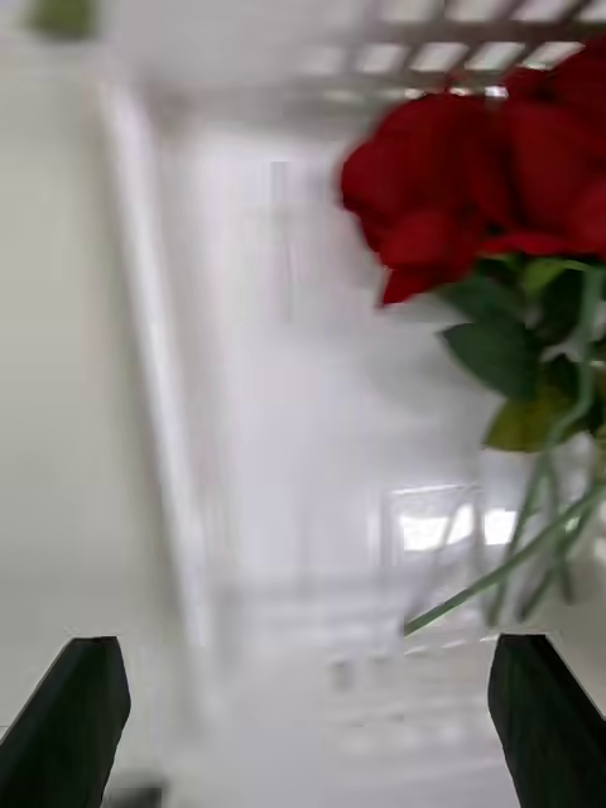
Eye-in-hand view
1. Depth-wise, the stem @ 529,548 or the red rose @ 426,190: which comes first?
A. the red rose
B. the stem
A. the red rose
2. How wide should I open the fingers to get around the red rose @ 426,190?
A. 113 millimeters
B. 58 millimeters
B. 58 millimeters
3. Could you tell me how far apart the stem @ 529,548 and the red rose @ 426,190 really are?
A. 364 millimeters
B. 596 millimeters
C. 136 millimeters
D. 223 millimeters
D. 223 millimeters
